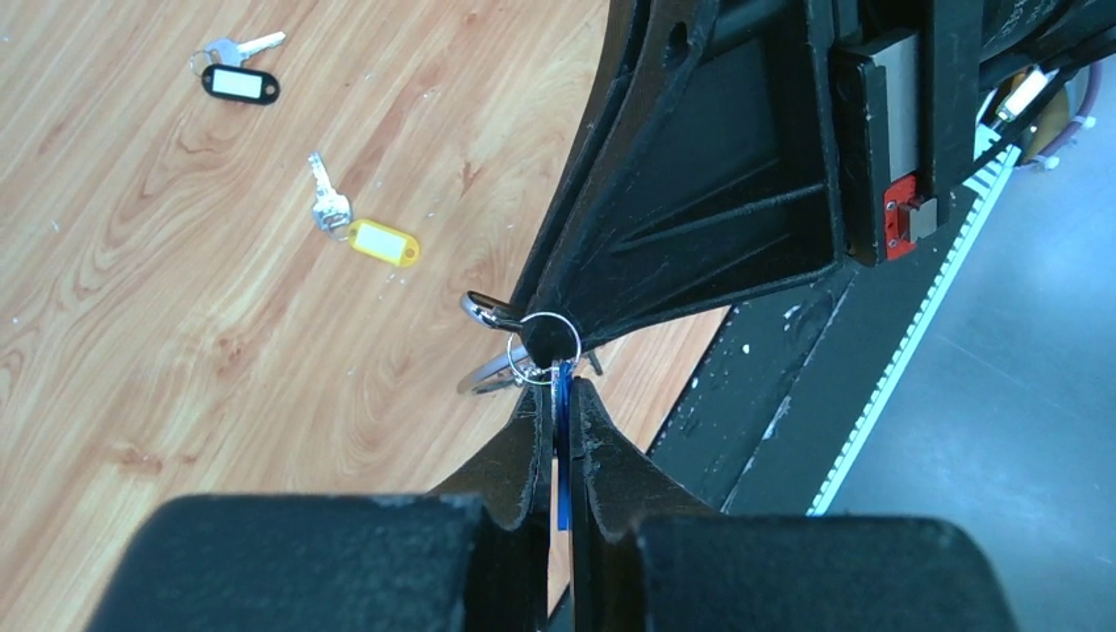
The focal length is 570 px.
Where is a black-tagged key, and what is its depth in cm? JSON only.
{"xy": [238, 84], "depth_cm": 37.2}
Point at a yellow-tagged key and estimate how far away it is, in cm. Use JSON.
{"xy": [378, 240], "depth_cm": 37.7}
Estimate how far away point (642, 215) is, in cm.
13.0
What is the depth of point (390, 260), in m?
0.379
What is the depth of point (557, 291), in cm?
13.6
